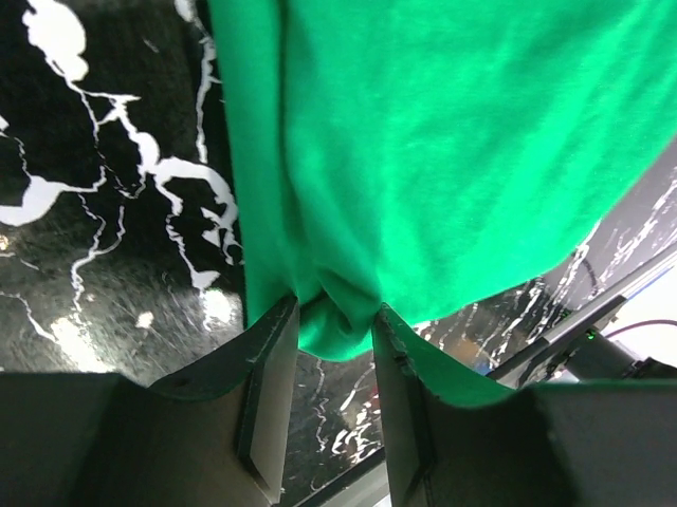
Question: By how much should the gripper move forward to bring its tips level with the green cloth at <431, 148>?
Answer: About 2.7 centimeters.

Question: Sideways adjustment for the green cloth at <431, 148>?
Answer: From here, 3.0 centimeters to the right.

